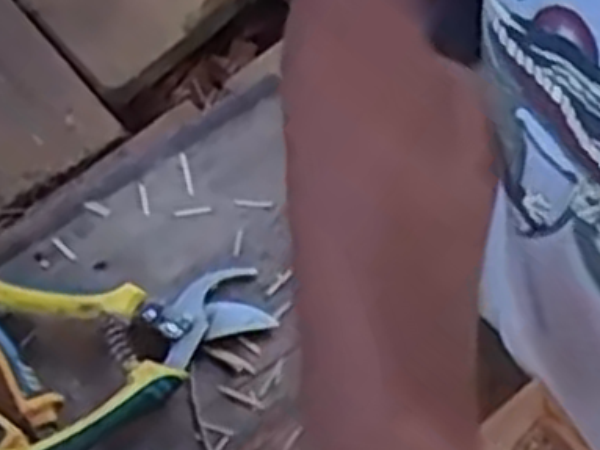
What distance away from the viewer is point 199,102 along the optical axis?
5.801 ft

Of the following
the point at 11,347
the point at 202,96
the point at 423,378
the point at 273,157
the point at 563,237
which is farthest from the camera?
the point at 202,96

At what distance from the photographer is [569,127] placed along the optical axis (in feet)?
1.070

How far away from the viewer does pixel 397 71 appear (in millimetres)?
377

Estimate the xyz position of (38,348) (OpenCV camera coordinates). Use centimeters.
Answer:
(-15.8, 7.5, 65.9)

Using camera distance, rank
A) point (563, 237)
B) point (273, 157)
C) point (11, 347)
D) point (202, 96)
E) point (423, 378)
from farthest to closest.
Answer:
point (202, 96)
point (273, 157)
point (11, 347)
point (563, 237)
point (423, 378)

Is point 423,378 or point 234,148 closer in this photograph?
point 423,378

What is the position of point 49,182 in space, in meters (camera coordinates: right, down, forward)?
(-0.372, -0.063, 1.616)

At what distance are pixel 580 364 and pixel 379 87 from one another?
0.120 m

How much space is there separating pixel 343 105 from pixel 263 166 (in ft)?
1.169

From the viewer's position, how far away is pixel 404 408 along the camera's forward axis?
1.044 feet

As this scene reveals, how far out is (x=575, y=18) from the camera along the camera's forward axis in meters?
0.292

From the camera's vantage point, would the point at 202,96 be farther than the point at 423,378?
Yes

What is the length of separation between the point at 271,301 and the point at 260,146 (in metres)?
0.119

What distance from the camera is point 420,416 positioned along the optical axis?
317 millimetres

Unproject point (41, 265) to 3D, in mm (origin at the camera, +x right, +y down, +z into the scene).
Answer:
(-162, 26, 682)

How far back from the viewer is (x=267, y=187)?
0.730m

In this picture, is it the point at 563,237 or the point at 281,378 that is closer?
the point at 563,237

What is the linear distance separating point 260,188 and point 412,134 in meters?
0.358

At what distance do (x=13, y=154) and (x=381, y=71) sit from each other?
1.353 meters

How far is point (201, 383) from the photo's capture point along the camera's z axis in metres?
0.646

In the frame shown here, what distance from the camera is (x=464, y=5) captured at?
374 mm

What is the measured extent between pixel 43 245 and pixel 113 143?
97.6 cm
